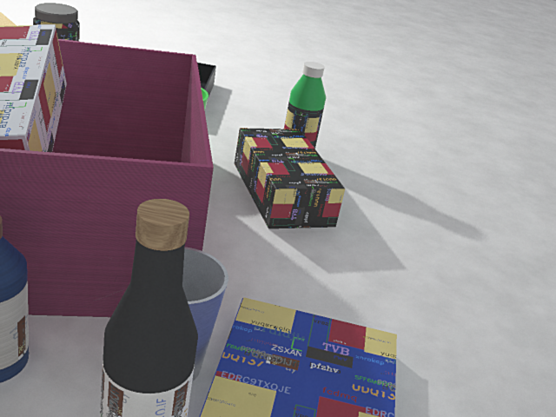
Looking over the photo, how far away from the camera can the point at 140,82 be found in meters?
0.84

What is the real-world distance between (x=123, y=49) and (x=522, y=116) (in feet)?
2.88

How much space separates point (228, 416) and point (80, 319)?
190mm

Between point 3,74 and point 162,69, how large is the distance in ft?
0.77

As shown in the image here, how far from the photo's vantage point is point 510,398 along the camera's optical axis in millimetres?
650

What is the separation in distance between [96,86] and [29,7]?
29.38 inches

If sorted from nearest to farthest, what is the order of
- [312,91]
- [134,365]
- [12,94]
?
[134,365] < [12,94] < [312,91]

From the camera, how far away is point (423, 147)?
1151 mm

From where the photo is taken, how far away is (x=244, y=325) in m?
0.64

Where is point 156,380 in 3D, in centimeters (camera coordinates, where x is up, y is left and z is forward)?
(-10.7, 7.5, 42.4)

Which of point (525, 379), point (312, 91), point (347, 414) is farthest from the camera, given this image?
point (312, 91)

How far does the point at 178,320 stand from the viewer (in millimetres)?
420

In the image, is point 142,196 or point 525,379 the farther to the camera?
point 525,379

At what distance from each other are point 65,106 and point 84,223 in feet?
0.98

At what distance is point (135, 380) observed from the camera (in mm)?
423

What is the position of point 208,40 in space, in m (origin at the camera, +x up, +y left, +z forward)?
(0.362, 0.151, 1.466)

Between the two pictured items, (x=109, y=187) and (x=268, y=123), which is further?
(x=268, y=123)

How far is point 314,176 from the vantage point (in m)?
0.86

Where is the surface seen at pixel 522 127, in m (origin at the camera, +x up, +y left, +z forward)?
(0.158, -0.475, 1.321)

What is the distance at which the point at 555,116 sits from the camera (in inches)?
55.54

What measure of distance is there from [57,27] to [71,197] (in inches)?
21.78

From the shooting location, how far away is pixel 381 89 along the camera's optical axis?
1379mm
